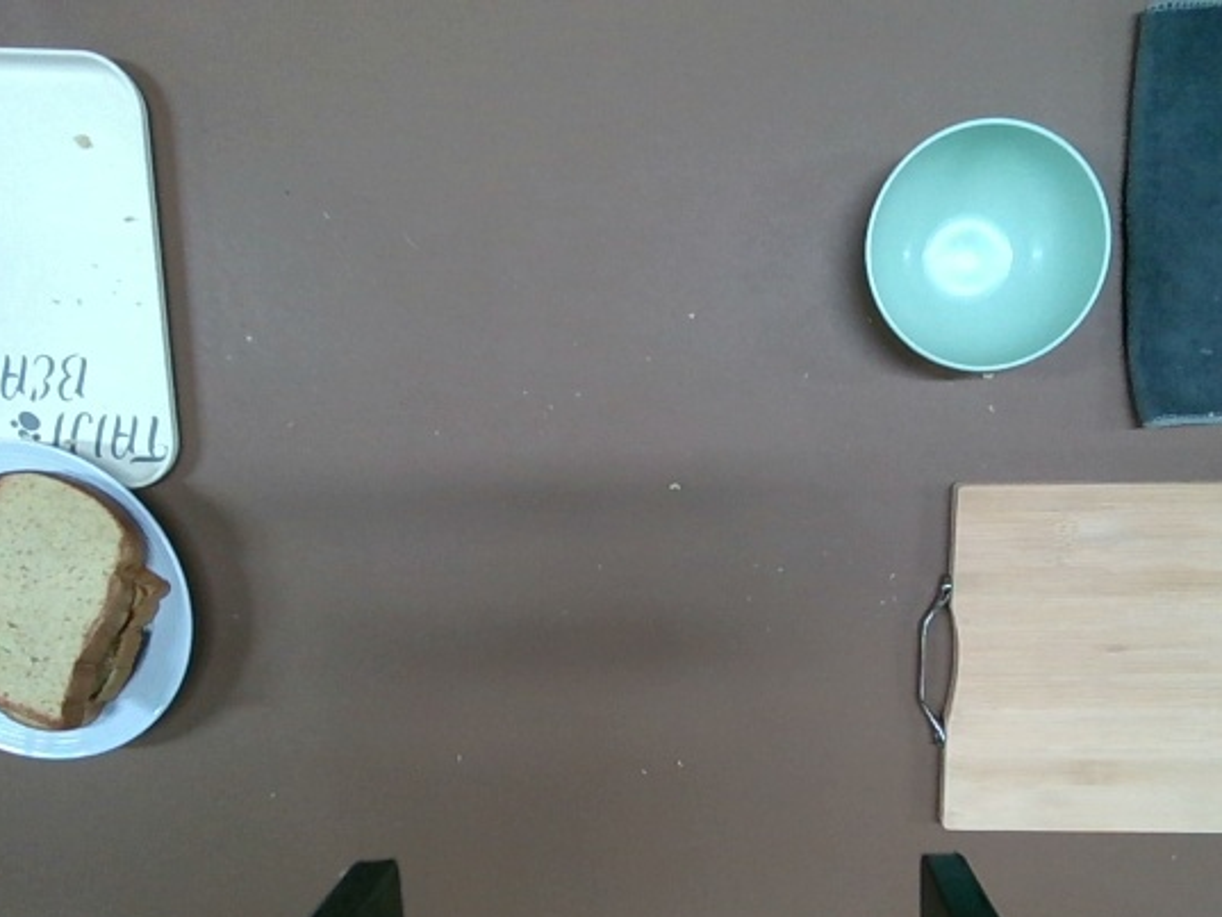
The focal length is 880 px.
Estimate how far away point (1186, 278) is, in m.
0.527
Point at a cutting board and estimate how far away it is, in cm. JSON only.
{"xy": [1138, 681], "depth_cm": 57.5}
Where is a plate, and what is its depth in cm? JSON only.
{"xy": [149, 695], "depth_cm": 59.1}
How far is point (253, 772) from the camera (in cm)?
63.4
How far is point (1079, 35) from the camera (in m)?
0.506
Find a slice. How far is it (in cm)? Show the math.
Position in the image: (76, 597)
Edge pixels: (78, 483), (78, 727)
Size in the image = 727 − 483 = 244 px
Real size ≈ 15.4 cm
Depth = focal length × real size / size in the image = 880 × 15.4 / 244 = 55.5 cm
